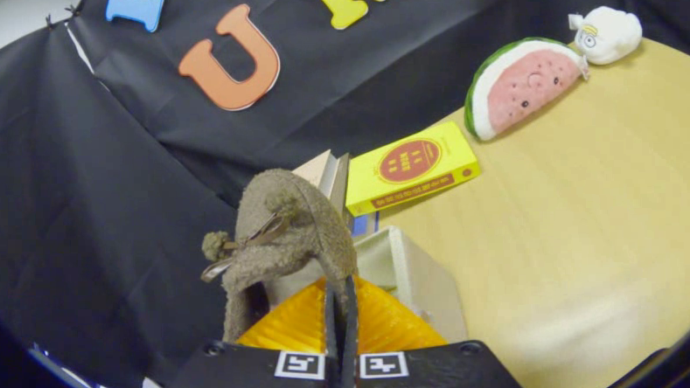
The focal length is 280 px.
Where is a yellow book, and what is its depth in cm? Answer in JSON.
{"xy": [411, 170], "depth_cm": 54.1}
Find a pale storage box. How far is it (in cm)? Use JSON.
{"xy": [413, 267], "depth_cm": 25.7}
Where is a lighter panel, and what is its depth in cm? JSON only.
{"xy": [325, 170], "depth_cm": 67.0}
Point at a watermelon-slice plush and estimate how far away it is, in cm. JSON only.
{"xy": [520, 86], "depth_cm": 46.6}
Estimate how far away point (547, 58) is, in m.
0.428
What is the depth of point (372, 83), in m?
0.803
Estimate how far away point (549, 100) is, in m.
0.477
